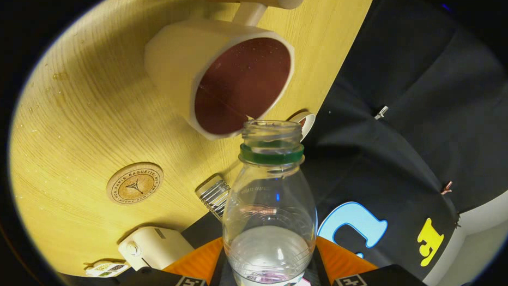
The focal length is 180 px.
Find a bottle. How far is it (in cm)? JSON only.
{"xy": [269, 219], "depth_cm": 9.3}
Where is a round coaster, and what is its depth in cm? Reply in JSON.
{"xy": [136, 180], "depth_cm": 22.2}
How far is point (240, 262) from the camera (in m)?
0.096
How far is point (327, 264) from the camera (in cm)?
9.0
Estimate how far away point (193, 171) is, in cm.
34.7
